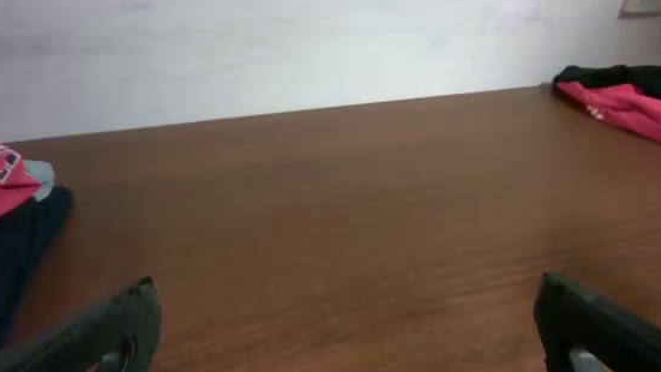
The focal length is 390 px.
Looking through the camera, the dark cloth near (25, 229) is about 12.3 inches away.
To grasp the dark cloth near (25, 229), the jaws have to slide left.
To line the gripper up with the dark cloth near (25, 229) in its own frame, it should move 10.3 inches to the left and 4.6 inches down.
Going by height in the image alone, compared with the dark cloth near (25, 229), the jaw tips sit lower.
